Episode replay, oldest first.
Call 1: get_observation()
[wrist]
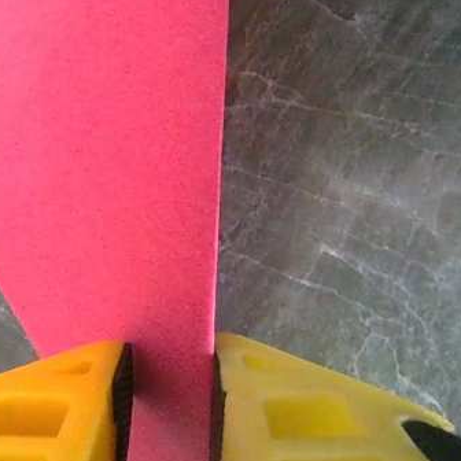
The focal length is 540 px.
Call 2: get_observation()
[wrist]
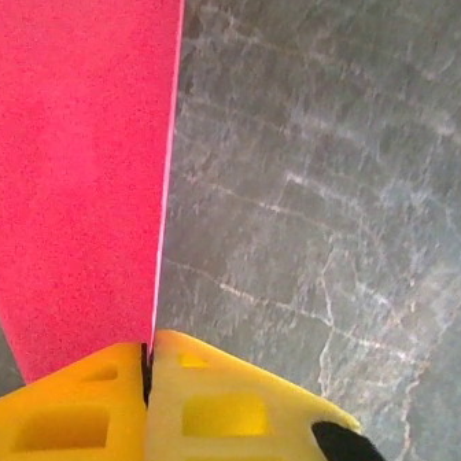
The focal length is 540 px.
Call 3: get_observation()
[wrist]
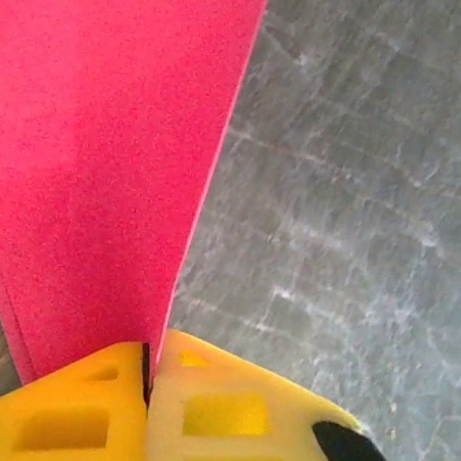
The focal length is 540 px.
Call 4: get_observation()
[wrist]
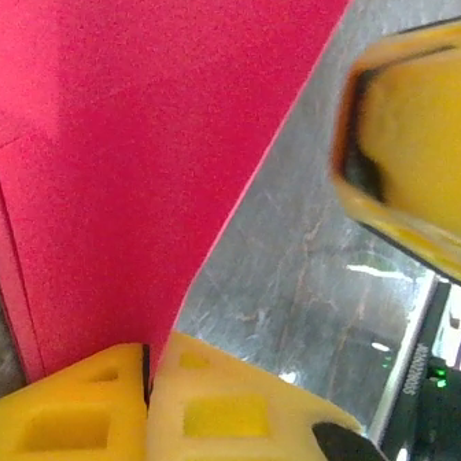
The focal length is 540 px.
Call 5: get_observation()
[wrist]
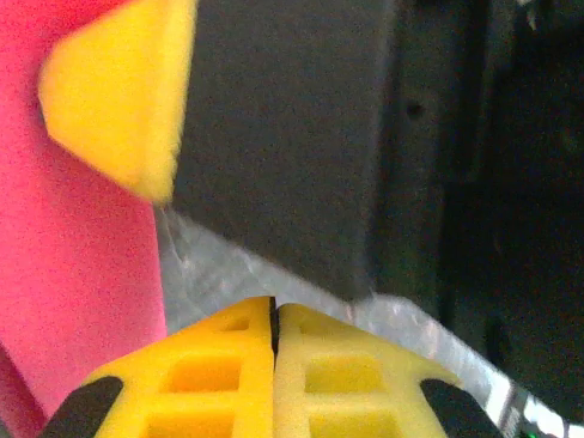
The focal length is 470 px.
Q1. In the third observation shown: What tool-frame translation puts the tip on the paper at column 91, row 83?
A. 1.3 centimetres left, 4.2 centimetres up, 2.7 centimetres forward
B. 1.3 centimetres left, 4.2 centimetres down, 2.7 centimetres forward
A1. A. 1.3 centimetres left, 4.2 centimetres up, 2.7 centimetres forward

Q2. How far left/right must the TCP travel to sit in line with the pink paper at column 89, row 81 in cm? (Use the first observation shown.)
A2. 1.4 centimetres left

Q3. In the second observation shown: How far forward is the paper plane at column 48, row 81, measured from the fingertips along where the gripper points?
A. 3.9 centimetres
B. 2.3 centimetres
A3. A. 3.9 centimetres

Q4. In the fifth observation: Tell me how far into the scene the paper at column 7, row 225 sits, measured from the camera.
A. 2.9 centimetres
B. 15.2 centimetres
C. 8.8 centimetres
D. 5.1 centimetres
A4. C. 8.8 centimetres

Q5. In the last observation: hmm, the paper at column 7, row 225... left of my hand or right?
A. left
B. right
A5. A. left

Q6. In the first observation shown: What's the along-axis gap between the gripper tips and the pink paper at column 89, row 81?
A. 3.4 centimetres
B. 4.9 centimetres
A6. A. 3.4 centimetres

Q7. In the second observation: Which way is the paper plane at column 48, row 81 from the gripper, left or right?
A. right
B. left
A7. B. left

